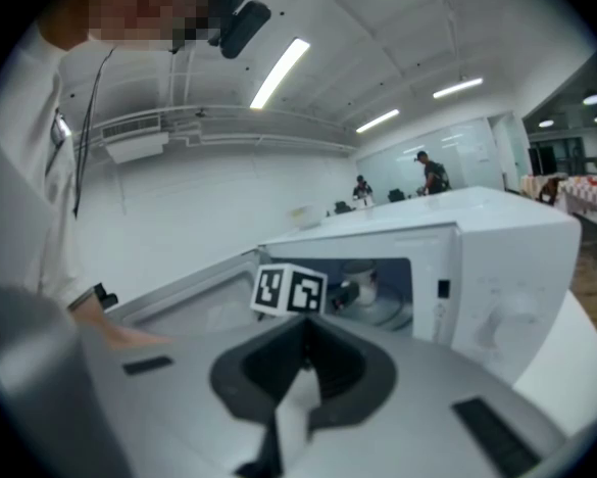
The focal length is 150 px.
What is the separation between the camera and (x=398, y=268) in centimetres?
35.3

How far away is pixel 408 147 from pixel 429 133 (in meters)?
0.76

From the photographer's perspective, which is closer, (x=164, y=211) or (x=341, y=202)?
(x=164, y=211)

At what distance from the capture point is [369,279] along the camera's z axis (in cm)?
29.5

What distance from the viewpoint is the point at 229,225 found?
2809mm

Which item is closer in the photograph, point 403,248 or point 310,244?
point 403,248

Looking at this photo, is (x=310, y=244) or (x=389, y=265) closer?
(x=310, y=244)

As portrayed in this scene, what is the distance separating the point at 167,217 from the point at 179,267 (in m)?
0.89

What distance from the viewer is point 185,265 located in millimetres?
2331

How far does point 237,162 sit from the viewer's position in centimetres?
298.4

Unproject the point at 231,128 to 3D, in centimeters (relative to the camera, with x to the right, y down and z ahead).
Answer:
(-137.7, -222.1, 257.8)

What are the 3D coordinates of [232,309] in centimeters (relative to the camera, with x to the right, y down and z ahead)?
(-14.1, 15.0, 29.6)

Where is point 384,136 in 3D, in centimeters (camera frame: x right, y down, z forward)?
(280.0, -341.6, 409.4)

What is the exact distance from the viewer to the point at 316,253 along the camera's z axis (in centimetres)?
23.1

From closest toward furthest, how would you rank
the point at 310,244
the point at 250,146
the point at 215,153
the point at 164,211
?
1. the point at 310,244
2. the point at 164,211
3. the point at 215,153
4. the point at 250,146

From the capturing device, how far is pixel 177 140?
231.5 cm

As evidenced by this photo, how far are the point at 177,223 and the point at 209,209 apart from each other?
63.1cm

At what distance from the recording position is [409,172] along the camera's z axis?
3.78 metres

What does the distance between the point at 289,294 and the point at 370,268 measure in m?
0.20

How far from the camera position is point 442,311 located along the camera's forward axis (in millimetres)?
116

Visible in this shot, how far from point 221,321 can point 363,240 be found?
12.27 inches

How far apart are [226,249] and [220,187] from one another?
4.006 feet

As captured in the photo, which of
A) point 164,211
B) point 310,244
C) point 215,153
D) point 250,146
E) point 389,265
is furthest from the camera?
point 250,146
